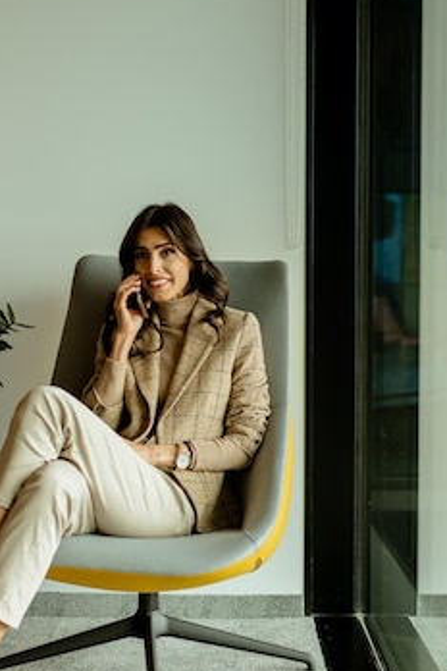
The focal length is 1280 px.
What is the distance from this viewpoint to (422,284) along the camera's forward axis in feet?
8.91

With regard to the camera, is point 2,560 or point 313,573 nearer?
point 2,560

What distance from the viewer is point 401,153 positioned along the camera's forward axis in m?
2.94

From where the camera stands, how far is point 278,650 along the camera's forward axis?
289 centimetres

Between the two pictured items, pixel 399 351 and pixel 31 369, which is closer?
pixel 399 351

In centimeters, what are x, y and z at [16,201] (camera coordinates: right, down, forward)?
(-55, -36, 345)

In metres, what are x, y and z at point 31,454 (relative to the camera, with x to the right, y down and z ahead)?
(-0.39, 0.24, 2.63)

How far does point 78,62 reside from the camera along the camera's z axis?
3425 millimetres

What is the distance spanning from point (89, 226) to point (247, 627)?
1150mm

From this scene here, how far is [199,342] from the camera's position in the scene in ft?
9.78

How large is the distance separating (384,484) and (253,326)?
0.52 metres

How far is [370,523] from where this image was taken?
11.0ft

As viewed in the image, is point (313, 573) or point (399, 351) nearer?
point (399, 351)

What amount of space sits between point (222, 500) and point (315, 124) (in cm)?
110

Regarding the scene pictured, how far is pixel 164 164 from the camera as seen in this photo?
3435 millimetres

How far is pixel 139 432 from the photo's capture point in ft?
9.61

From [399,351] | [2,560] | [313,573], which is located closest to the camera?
[2,560]

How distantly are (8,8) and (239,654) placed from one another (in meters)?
1.78

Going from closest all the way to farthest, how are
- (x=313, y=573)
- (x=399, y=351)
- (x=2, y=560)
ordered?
(x=2, y=560)
(x=399, y=351)
(x=313, y=573)

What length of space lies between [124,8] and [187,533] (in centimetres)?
146

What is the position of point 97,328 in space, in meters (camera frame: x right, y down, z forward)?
(-0.31, -0.02, 3.12)

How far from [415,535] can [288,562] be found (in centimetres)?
78

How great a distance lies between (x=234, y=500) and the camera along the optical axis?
9.44ft
